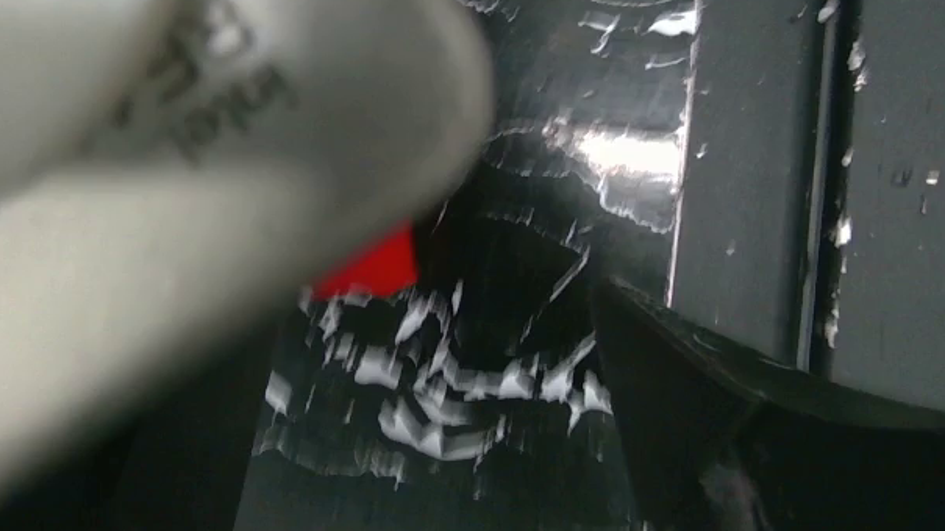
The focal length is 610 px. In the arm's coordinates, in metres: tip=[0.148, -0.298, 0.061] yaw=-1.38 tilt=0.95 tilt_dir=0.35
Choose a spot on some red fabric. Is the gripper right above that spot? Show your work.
Red fabric: at (381, 270)
Where the gripper would land: (477, 251)
Offset right in the picture ~ -0.031 m
Offset up in the picture ~ -0.007 m
Picture right, in the arm's axes = (cos(yaw), sin(yaw)) = (cos(-1.38), sin(-1.38)) = (0.190, -0.982)
Picture up, in the arm's axes = (-sin(yaw), cos(yaw)) = (0.982, 0.190)
Move = offset right * picture right + offset up * picture up = -0.031 * (0.190, -0.982) + (-0.007) * (0.982, 0.190) = (-0.013, 0.029) m
New position = tip + move = (0.148, -0.298) + (-0.013, 0.029) = (0.135, -0.269) m
Length of the move = sqrt((-0.013)**2 + 0.029**2) = 0.032 m
Lined up (within 0.02 m)? 0.032 >= 0.02, so no
